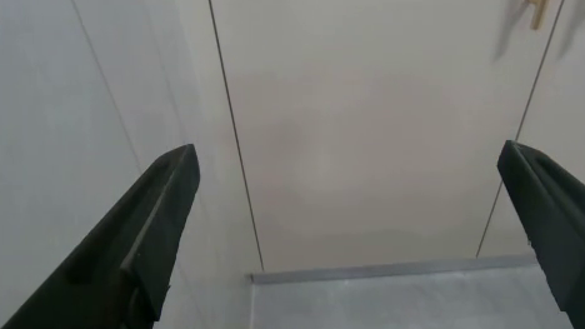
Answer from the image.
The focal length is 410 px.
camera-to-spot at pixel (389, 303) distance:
78 cm
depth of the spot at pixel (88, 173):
23 cm
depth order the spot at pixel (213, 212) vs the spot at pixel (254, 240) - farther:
The spot at pixel (254, 240)
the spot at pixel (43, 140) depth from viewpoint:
20 cm
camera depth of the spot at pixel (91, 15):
24 cm
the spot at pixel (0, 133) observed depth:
17 cm
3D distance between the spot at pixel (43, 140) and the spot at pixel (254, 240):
51 cm
